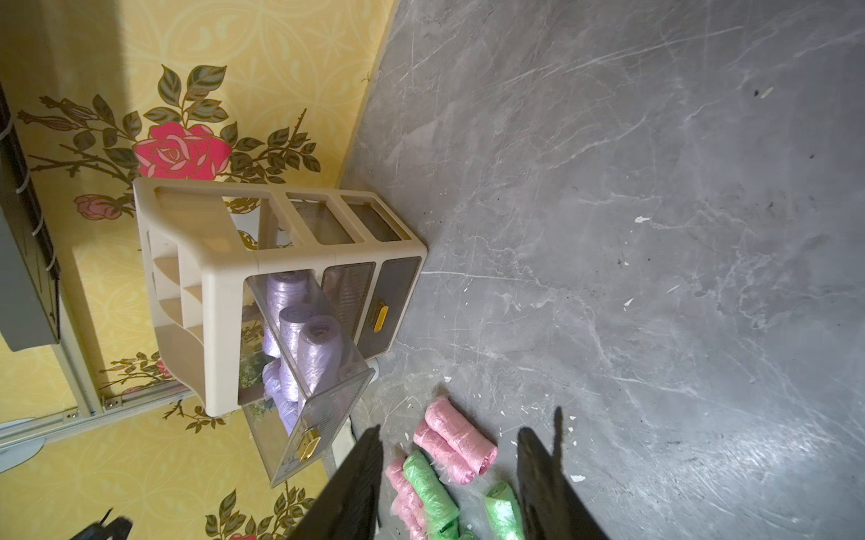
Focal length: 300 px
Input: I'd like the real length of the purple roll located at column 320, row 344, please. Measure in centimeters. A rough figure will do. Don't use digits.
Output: Seven centimetres.
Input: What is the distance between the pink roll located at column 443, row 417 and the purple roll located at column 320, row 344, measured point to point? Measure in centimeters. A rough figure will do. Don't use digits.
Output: Twenty-two centimetres.
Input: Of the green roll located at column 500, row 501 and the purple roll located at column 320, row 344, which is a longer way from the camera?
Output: The green roll.
